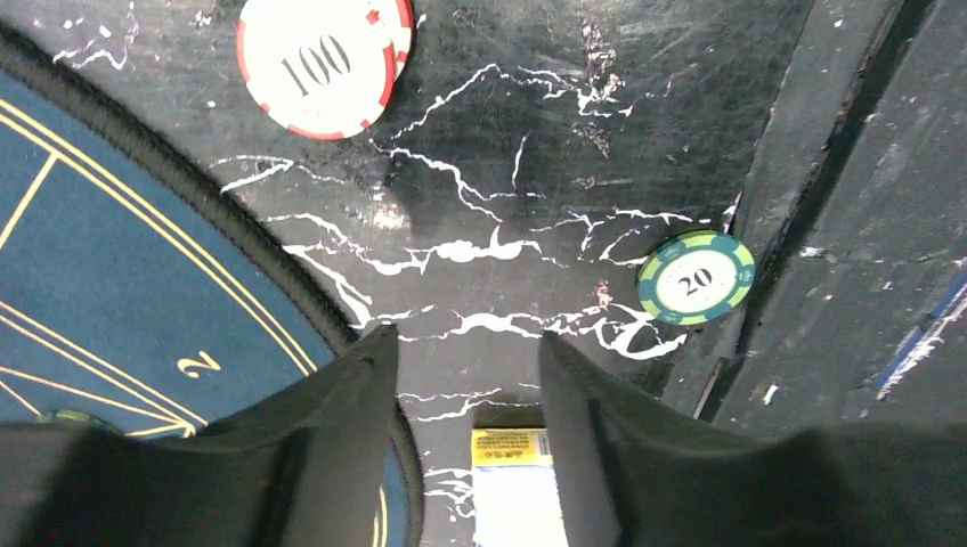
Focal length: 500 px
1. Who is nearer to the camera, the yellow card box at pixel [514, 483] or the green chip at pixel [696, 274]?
The green chip.
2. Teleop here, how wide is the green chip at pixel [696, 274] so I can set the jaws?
Roughly 4 cm.
